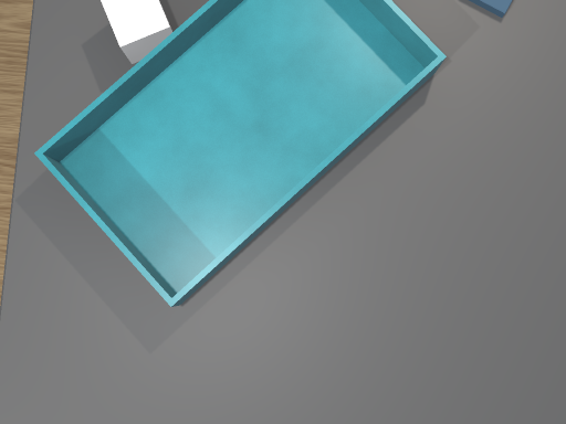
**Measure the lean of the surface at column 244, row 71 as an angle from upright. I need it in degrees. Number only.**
90

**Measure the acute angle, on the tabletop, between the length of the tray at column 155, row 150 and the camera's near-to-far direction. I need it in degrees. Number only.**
51

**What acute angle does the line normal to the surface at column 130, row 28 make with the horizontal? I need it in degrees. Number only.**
90

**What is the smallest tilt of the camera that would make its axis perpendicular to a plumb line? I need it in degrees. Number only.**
84

